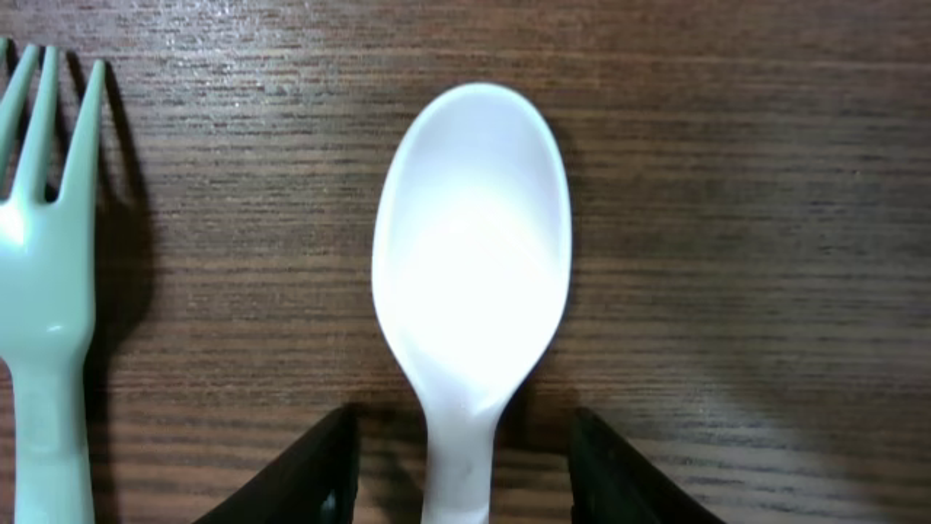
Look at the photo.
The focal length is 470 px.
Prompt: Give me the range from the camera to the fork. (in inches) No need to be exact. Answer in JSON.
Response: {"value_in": 3}

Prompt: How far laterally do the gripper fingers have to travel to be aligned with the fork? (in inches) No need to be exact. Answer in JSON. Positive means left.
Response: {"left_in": 3}

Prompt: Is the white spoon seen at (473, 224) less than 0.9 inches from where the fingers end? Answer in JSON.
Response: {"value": false}

